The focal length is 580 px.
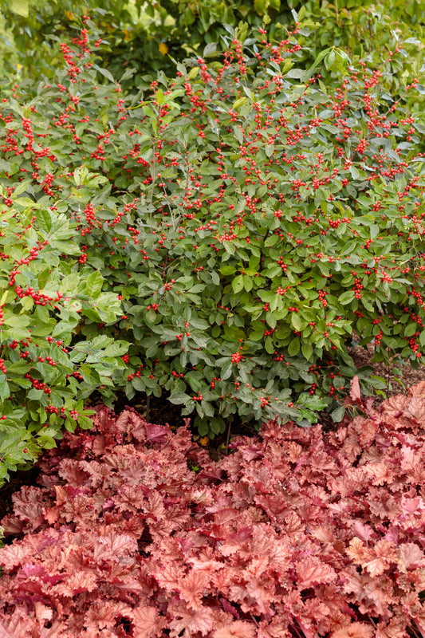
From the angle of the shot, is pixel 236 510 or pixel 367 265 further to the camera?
pixel 367 265

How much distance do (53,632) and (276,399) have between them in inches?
66.0

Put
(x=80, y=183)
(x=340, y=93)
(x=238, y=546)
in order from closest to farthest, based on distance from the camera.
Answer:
(x=238, y=546) → (x=80, y=183) → (x=340, y=93)

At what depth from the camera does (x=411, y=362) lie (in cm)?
353

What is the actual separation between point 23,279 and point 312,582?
1448 millimetres

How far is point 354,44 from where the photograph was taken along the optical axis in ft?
13.6

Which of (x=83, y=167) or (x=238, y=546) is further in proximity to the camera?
(x=83, y=167)

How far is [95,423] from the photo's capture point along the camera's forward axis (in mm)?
2926

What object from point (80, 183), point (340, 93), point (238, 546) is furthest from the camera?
point (340, 93)

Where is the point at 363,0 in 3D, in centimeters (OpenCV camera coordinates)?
(109, -230, 419)

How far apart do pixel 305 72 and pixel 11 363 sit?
2100 mm

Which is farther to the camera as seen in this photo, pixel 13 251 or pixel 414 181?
pixel 414 181

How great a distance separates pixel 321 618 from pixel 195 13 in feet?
13.6

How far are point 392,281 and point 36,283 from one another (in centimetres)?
184

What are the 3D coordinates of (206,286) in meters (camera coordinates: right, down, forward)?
(-0.03, -0.18, 3.19)

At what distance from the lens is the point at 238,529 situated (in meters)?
2.14

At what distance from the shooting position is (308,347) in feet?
10.3

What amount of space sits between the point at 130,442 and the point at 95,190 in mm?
1402

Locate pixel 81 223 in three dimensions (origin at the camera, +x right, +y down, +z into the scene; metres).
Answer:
(-0.66, -0.48, 2.93)

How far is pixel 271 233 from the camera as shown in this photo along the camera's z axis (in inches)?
124

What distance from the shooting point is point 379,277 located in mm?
3021

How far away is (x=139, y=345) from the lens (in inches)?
125

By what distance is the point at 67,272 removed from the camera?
2.45 metres
